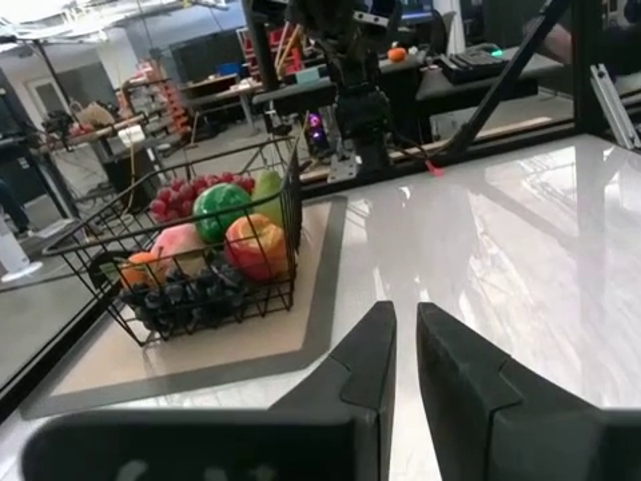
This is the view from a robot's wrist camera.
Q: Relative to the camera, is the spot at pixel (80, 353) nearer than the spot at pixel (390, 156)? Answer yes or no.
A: yes
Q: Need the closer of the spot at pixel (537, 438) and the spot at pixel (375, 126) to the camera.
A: spot at pixel (537, 438)
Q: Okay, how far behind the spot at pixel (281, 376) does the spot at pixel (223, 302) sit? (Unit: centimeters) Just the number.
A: 8.1
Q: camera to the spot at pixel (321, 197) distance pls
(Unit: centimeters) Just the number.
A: 53.1
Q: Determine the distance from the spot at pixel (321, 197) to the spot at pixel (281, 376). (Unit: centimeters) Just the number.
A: 27.7
